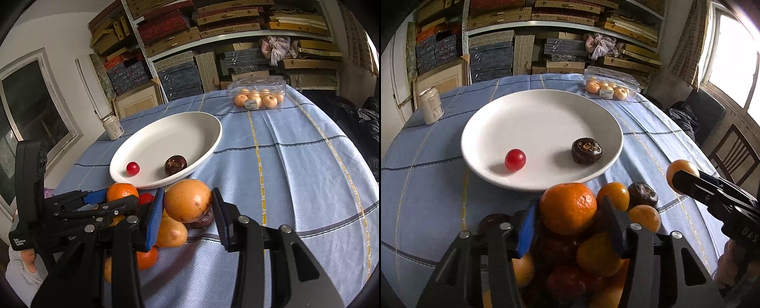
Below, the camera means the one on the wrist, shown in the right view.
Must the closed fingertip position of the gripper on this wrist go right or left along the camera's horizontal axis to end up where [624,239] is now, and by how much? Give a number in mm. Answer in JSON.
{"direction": "right", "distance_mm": 29}

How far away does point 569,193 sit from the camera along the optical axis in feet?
0.335

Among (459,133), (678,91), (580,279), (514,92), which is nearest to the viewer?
(580,279)

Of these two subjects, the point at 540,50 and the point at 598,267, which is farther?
the point at 540,50

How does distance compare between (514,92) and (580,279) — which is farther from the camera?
(514,92)

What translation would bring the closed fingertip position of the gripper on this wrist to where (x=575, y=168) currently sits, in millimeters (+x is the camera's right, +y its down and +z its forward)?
(5, -25, 60)

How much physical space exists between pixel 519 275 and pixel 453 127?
30.9 centimetres

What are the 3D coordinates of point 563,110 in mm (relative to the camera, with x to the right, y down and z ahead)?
(-17, -106, 293)

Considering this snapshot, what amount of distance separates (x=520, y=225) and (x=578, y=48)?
137.4 centimetres

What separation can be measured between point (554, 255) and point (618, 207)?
0.081m

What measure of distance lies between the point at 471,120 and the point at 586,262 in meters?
0.253

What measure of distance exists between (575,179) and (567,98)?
20.2cm

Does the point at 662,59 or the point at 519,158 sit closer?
the point at 519,158

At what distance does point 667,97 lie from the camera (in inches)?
47.52

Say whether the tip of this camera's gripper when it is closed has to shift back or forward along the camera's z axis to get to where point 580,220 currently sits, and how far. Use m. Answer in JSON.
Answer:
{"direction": "back", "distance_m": 0.035}

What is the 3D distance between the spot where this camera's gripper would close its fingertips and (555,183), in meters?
0.044

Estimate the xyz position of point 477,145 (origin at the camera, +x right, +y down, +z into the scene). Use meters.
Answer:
(-0.141, -0.023, 0.185)

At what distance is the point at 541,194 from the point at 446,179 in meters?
0.149

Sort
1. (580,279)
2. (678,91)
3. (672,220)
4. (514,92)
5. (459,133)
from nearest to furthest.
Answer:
(580,279) < (672,220) < (459,133) < (514,92) < (678,91)

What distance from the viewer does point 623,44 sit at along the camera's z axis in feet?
3.175

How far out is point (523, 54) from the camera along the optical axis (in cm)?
93.8

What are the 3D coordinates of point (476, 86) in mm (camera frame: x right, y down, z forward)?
(-338, -268, 390)

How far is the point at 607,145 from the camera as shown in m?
0.217

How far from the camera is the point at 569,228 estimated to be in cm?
9.5

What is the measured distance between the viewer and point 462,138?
163 mm

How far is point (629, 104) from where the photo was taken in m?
0.396

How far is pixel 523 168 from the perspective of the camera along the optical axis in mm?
181
